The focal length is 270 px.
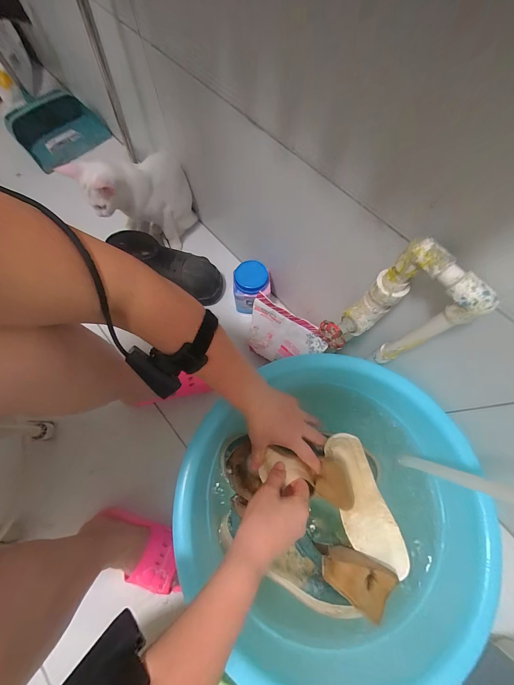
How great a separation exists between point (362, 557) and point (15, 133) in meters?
1.276

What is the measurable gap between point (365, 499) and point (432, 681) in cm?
19.4

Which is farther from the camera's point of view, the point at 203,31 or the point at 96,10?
the point at 96,10

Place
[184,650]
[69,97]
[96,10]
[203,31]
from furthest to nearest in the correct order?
[69,97]
[96,10]
[203,31]
[184,650]

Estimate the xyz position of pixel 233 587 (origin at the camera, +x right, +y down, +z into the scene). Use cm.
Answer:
(-2.2, 23.0, 25.1)

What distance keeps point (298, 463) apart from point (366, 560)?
195 millimetres

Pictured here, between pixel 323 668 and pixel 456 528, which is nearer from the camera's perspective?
pixel 323 668

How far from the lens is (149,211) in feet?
2.000

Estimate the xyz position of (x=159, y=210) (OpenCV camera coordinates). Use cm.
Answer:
(-22.2, -30.2, 61.4)

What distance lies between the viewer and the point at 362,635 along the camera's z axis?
40.0cm

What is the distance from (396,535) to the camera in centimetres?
43.6

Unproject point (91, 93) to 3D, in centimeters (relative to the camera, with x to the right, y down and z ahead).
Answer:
(-43.9, -66.1, 71.2)

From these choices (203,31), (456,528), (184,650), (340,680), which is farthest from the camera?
(456,528)

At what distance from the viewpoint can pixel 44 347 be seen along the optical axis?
246mm

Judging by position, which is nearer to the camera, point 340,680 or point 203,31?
point 203,31

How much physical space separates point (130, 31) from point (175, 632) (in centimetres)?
77.4

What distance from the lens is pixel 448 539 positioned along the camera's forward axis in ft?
1.389

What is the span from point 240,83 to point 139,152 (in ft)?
1.880

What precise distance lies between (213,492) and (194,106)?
0.646 m

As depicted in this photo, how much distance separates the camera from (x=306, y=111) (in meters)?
0.301

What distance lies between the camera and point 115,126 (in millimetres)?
781

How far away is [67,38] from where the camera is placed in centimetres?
58.3

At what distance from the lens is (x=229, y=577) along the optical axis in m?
0.257
